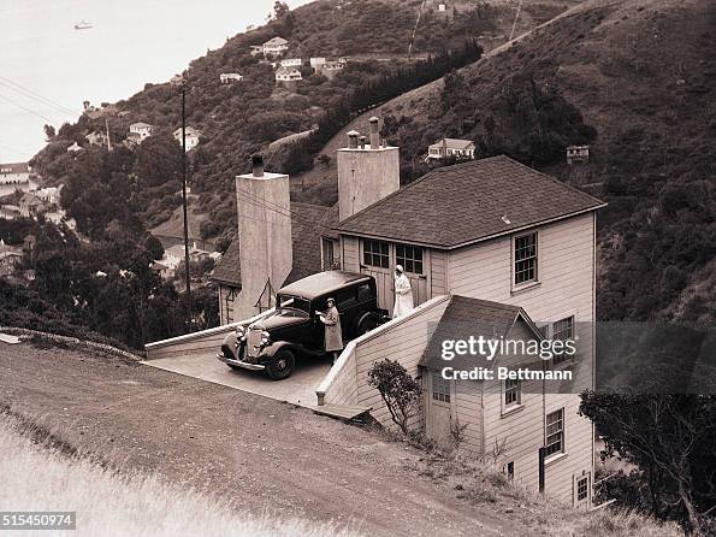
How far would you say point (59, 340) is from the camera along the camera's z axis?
22.8 m

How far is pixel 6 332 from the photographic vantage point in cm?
2332

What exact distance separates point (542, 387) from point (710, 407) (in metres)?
3.71

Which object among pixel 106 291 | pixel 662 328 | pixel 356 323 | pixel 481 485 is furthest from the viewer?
pixel 106 291

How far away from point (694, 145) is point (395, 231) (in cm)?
5810

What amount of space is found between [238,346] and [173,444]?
4.88 metres

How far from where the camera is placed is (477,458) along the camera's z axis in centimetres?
1892

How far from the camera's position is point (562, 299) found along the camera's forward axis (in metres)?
24.9

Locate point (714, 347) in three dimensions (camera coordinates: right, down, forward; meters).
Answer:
(10.22, 2.26, 28.78)

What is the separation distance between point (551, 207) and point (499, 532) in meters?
12.4

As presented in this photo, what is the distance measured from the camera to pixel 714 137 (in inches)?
2979

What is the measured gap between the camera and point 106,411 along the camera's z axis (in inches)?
694

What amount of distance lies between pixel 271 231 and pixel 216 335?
564 cm

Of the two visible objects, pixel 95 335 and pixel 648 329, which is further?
pixel 648 329

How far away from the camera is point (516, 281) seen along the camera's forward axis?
23.6 m

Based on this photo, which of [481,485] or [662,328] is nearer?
[481,485]

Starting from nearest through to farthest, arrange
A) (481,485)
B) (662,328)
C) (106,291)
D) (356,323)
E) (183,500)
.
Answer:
(183,500) → (481,485) → (356,323) → (662,328) → (106,291)

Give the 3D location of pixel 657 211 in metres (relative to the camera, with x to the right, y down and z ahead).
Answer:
(18.69, -3.56, 62.54)

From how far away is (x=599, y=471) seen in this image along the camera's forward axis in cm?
3263

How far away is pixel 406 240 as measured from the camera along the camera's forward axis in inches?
878

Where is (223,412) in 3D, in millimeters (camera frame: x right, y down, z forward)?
(-2415, 2576, 17992)

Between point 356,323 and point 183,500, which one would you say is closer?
point 183,500

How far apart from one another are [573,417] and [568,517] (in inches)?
418
